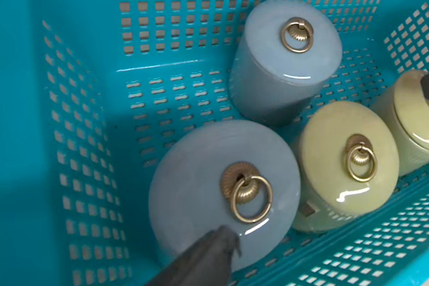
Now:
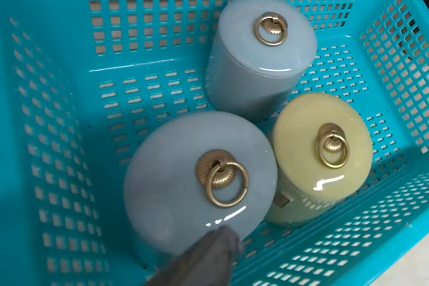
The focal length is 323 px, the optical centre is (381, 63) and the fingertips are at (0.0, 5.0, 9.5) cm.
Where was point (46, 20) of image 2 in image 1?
[77, 21]
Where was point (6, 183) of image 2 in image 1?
[33, 184]
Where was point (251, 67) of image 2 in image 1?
[276, 74]
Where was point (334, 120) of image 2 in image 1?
[362, 130]
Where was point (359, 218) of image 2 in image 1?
[380, 230]
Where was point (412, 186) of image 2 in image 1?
out of view
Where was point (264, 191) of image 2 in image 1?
[287, 205]
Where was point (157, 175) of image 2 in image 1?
[182, 185]
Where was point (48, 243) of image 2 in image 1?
[71, 231]
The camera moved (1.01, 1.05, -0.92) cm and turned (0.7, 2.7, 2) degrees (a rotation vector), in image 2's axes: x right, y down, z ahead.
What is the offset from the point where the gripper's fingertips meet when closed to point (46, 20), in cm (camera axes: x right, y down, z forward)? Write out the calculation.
Same point in image 1: (77, 21)
Lens distortion: small
With the camera's turn undone = (77, 21) rotated by (-0.7, -2.7, -2) degrees = (46, 34)
Parallax in y = 34 - 20 = 14 px
Pixels from centre = 34 - 63 = -29 px
Depth = (focal length × move down - pixels from centre × move ahead) / parallax = (323 × 1.05 - (-29) × (-0.92)) / 14 = (339.15 - 26.68) / 14 = 312.47 / 14 = 22.3 cm
Right of the camera ≈ -23.2 cm
Down from the camera ≈ -2.7 cm
From the fingertips = (right, down, depth) - fingertips = (-23.2, -2.7, 22.3) - (0.0, 5.0, 9.5) = (-23.2, -7.7, 12.8) cm
Between the fingers? no
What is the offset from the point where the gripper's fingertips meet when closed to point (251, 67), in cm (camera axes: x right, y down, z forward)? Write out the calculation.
Same point in image 1: (276, 74)
Lens distortion: small
With the camera's turn undone = (276, 74) rotated by (-0.7, -2.7, -2) degrees = (259, 82)
Parallax in y = 82 - 67 = 15 px
Pixels from centre = 82 - 63 = 19 px
Depth = (focal length × move down - pixels from centre × move ahead) / parallax = (323 × 1.05 - 19 × (-0.92)) / 15 = (339.15 - (-17.48)) / 15 = 356.63 / 15 = 23.8 cm
Right of the camera = (x - centre x) × depth / focal length = (251 - 381) × 23.8 / 323 = -9.6 cm
Down from the camera = (y - centre y) × depth / focal length = (67 - 63) × 23.8 / 323 = 0.3 cm
From the fingertips = (right, down, depth) - fingertips = (-9.6, 0.3, 23.8) - (0.0, 5.0, 9.5) = (-9.6, -4.7, 14.3) cm
Between the fingers? no
